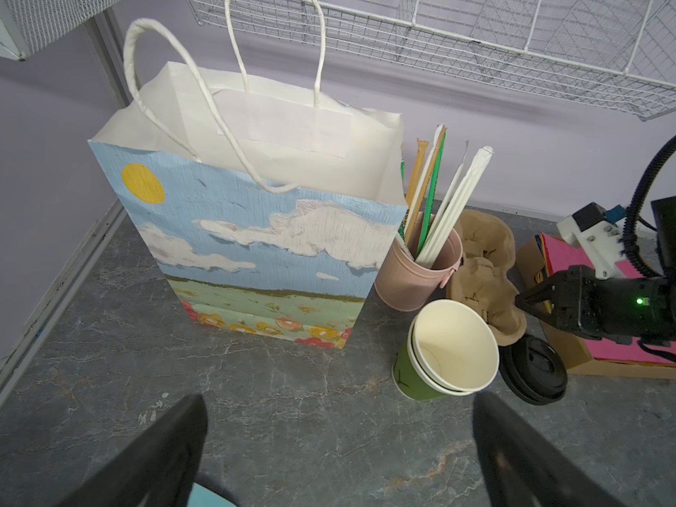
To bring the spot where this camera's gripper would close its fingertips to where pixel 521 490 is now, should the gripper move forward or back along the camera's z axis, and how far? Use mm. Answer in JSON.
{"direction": "back", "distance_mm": 21}

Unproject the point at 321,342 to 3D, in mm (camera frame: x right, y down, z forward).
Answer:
(-23, 113, 390)

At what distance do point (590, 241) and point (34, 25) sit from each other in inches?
21.82

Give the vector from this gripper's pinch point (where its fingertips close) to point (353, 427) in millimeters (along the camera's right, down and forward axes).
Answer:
(22, 150, 259)

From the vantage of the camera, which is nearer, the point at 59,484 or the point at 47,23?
the point at 47,23

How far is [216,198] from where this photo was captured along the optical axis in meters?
0.199

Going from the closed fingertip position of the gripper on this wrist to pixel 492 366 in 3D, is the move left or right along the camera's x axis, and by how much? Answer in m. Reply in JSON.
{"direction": "right", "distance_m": 0.157}

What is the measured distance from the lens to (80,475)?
291 mm

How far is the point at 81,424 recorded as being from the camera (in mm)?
313

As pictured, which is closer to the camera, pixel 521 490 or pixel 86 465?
pixel 521 490

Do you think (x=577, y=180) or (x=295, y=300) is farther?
(x=577, y=180)

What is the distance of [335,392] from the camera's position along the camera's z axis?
37.1 cm

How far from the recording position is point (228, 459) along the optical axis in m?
0.316

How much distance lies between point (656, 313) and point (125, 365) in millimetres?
567

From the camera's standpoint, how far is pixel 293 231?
8.45 inches

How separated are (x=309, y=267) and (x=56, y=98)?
0.452m

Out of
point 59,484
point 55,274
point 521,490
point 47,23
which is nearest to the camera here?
point 521,490

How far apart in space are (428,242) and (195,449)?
14.41 inches

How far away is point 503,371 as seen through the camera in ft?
1.356

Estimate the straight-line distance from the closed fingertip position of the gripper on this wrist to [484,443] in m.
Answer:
0.047

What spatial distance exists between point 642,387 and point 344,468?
0.474m

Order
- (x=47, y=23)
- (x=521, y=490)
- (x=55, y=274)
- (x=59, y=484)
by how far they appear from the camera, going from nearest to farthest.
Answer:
(x=521, y=490) → (x=47, y=23) → (x=59, y=484) → (x=55, y=274)

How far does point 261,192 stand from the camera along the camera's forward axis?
0.616ft

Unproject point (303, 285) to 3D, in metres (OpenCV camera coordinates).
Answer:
(-0.032, 0.029, 0.272)

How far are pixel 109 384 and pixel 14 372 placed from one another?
10.7 centimetres

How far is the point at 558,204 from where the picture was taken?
2.115 feet

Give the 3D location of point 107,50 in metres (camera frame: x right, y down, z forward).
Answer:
(-0.362, -0.299, 0.437)
